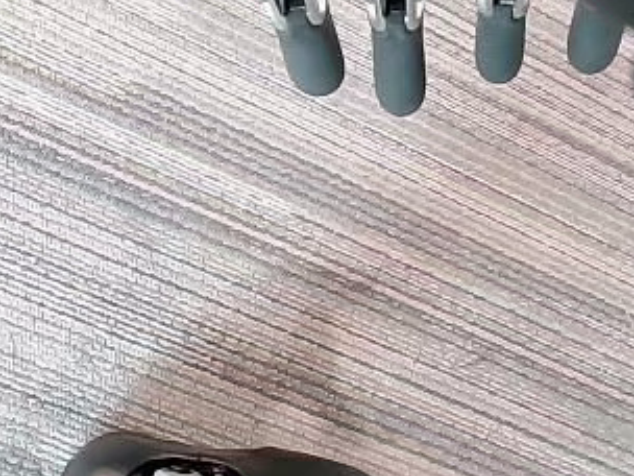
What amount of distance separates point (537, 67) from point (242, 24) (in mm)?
229

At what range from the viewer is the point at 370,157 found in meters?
0.445

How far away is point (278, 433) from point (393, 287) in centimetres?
11.4

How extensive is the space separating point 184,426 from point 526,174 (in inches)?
11.25

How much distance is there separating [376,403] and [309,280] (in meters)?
0.090

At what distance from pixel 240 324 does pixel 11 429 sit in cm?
13.1

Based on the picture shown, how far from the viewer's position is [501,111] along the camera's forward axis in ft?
1.526

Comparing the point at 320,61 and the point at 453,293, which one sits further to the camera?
the point at 453,293

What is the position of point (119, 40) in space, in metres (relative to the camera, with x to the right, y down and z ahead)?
(-0.127, -0.131, 0.437)

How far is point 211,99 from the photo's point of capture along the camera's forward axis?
1.438 feet

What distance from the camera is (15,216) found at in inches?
16.33

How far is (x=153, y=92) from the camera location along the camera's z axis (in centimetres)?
43.4

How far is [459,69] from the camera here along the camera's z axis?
0.468 metres

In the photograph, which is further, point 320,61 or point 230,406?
point 230,406

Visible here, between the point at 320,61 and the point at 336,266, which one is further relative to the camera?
the point at 336,266

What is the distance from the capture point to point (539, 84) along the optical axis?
0.474 meters

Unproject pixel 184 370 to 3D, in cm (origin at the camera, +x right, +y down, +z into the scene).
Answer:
(-7.6, 7.8, 41.0)

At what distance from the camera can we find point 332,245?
0.431 meters

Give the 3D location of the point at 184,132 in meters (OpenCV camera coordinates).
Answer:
(-0.084, -0.070, 0.433)

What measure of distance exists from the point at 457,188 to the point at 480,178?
0.021 metres

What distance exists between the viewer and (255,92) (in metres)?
0.443
